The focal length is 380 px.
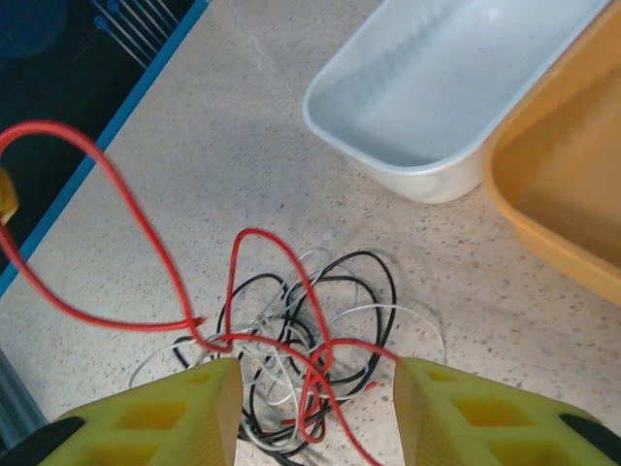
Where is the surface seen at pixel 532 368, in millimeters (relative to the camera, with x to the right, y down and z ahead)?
(128, 77, 219)

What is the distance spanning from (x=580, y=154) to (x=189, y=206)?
369 millimetres

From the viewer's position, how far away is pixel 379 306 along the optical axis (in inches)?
10.75

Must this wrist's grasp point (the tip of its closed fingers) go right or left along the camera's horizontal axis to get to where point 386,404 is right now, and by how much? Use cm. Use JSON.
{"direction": "right", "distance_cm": 4.7}

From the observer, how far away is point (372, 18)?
12.84 inches

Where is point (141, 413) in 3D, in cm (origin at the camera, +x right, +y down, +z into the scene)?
(-3.2, 3.3, 7.1)

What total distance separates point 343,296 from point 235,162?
8.61 inches

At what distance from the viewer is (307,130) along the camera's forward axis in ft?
1.313

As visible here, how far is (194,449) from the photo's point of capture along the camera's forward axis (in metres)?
0.061

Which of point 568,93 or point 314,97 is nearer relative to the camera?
point 568,93

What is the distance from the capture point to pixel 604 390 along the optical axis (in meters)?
0.200

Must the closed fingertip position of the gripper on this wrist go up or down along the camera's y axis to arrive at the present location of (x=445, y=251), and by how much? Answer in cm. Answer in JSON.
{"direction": "up", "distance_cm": 2.4}

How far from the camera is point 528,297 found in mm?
236

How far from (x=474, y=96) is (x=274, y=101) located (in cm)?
22.8

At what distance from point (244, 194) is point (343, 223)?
128mm

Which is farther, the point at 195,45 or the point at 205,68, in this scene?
the point at 195,45

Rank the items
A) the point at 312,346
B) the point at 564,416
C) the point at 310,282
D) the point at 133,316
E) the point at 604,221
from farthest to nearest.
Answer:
the point at 133,316 > the point at 310,282 > the point at 312,346 > the point at 604,221 > the point at 564,416

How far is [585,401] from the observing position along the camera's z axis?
202mm

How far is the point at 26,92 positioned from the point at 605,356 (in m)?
0.740

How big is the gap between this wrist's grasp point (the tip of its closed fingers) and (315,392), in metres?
0.175

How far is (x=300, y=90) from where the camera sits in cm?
43.5

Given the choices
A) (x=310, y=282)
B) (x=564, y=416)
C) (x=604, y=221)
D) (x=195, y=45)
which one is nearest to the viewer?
(x=564, y=416)

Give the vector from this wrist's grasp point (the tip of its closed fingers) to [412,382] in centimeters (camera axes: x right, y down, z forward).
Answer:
(1.9, -0.5, -1.6)

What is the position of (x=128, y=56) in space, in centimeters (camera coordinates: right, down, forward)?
(-32.0, -31.4, 65.7)

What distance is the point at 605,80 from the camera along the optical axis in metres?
0.253

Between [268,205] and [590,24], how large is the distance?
0.905 feet
